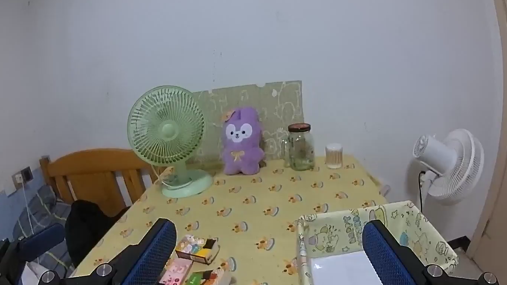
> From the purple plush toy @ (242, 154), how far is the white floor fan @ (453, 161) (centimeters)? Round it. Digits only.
73
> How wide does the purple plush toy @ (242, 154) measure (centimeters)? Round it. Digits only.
12
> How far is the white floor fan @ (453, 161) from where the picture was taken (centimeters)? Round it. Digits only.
60
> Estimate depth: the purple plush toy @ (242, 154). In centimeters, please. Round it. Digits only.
73
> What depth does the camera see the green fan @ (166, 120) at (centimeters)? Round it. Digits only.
53
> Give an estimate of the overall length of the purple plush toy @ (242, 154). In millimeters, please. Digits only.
224
